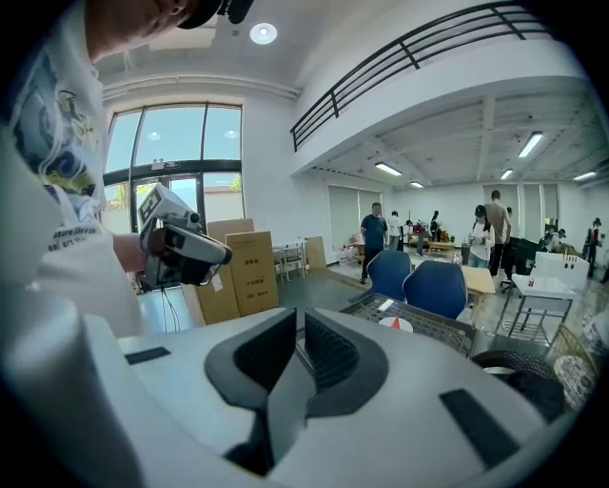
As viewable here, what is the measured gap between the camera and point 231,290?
156.2 centimetres

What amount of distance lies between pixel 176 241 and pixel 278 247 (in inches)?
110.50

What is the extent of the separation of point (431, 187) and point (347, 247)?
4159 mm

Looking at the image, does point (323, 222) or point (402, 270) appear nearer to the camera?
point (402, 270)

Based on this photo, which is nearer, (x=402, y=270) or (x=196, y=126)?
(x=402, y=270)

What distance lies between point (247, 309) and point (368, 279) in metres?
2.379

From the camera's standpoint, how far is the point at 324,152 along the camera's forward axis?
7.630 ft

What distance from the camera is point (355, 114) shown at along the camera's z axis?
1603mm

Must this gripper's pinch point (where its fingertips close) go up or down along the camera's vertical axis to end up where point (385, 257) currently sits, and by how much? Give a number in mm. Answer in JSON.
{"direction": "down", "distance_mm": 114}

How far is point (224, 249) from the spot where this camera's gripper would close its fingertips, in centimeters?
13.2

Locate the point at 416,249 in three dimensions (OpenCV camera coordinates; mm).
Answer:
(4202, 355, 4574)

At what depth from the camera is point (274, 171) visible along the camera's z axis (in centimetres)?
330.2

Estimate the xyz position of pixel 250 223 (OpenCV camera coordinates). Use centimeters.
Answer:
(-86.0, -26.4, 225.7)

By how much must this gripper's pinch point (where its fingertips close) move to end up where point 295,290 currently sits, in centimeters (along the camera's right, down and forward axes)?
(-13.7, 83.3, 234.0)

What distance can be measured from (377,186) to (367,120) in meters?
4.528

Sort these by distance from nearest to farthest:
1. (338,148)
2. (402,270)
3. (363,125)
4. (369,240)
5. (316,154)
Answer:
(402,270) < (363,125) < (338,148) < (316,154) < (369,240)

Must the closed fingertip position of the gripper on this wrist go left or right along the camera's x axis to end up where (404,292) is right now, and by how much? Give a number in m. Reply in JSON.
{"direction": "right", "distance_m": 0.744}

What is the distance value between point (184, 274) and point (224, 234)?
7.061 ft

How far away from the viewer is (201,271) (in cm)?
20.4

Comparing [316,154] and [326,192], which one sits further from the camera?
[326,192]

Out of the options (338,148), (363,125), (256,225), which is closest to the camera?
(363,125)

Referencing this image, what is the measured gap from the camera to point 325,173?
4.084 m

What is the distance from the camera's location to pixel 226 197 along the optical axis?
303.1cm

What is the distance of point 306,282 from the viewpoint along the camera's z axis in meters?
2.796

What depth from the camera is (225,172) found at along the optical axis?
294.3cm

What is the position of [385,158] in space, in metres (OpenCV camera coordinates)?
(1.998, -1.969, 2.957)

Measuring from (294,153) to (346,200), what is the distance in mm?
2409
